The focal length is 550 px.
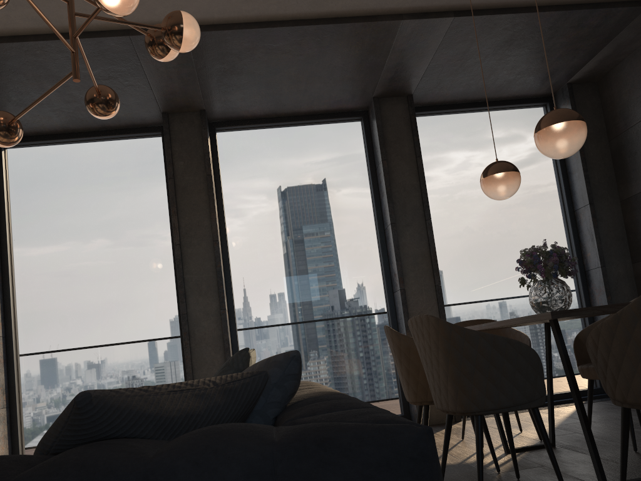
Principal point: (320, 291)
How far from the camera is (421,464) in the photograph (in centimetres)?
91

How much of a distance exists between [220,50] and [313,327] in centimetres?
243

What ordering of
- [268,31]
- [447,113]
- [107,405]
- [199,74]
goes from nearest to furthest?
[107,405], [268,31], [199,74], [447,113]

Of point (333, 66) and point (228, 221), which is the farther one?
point (228, 221)

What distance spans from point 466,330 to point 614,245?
365 centimetres

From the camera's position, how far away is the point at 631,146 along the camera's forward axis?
16.4ft

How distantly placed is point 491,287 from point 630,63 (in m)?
2.31

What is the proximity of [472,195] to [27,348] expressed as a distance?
170 inches

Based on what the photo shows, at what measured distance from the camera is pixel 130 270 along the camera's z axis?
4.99 m

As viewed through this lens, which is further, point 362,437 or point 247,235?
point 247,235

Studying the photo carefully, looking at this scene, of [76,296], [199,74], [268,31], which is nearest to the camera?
[268,31]

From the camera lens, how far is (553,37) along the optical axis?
4.46 meters

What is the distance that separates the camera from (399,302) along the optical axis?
16.3 ft

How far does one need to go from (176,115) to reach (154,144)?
0.40 metres

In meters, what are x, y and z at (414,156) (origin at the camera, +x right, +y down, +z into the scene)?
(0.86, -1.25, 5.10)

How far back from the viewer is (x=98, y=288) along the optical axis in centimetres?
494

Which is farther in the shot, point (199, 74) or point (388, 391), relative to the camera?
point (388, 391)

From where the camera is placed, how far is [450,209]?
536 centimetres

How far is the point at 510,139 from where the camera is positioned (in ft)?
18.1

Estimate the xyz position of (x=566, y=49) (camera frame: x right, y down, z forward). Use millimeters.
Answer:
(2084, -2041, 4677)

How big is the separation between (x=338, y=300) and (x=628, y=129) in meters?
3.05

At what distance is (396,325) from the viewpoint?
5.12m

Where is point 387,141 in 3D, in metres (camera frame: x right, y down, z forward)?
(0.61, -1.38, 5.10)
